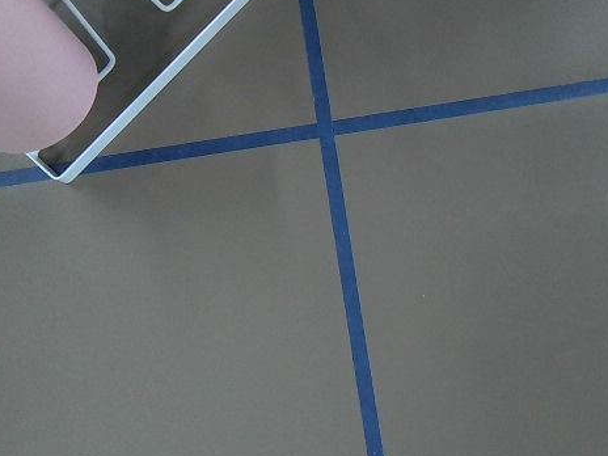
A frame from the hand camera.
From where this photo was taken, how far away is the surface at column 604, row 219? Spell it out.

Three hundred seventy-five millimetres

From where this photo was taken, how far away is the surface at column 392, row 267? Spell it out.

Three hundred eighty-two millimetres

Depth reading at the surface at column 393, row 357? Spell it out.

Three hundred seventy-seven millimetres

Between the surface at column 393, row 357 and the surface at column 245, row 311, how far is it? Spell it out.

Ninety-seven millimetres

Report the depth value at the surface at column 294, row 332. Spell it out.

Three hundred eighty-three millimetres

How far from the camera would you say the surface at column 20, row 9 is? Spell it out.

Two hundred ninety-one millimetres

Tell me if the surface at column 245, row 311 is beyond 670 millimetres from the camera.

No

